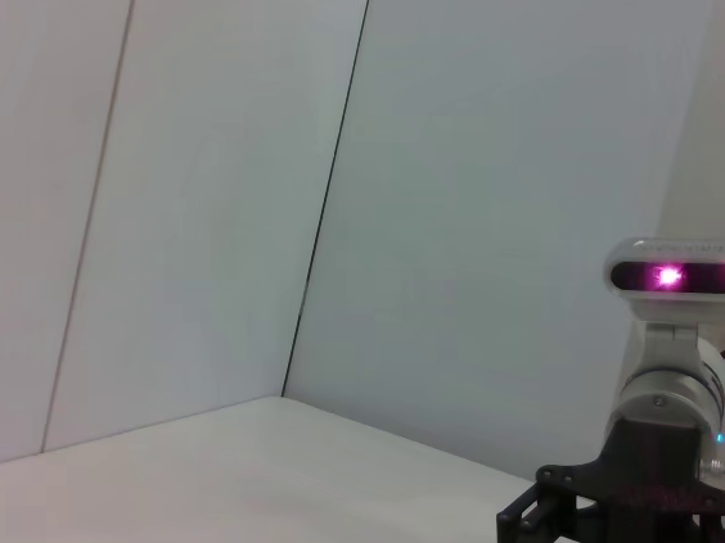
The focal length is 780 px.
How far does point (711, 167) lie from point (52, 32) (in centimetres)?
164.5

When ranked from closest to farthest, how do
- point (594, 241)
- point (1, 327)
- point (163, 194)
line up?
point (1, 327) < point (163, 194) < point (594, 241)

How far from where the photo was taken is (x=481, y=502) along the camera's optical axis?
0.760 metres

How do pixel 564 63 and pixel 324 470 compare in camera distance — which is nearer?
pixel 324 470

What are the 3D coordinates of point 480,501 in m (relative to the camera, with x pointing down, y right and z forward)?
(0.223, 0.114, 0.764)

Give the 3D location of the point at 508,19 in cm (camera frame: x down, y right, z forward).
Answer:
(-30.0, 17.3, 93.0)

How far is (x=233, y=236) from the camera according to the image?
816 millimetres

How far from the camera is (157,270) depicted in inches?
28.16

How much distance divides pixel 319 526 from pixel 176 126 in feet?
1.188

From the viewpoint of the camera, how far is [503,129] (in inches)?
36.47

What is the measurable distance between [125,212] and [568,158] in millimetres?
505

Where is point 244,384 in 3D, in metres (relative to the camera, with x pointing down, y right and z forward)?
(0.131, -0.136, 0.908)

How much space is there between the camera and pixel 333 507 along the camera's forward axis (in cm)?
66.4

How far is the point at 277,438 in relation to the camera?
818mm

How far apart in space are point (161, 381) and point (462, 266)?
372 mm

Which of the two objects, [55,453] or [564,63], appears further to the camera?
[564,63]

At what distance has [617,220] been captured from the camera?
0.880 meters

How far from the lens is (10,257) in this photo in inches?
22.05

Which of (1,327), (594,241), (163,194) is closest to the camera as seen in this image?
(1,327)

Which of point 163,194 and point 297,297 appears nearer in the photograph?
point 163,194

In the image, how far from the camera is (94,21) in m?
0.580

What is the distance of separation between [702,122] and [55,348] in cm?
166.0

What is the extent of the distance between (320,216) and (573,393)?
371mm
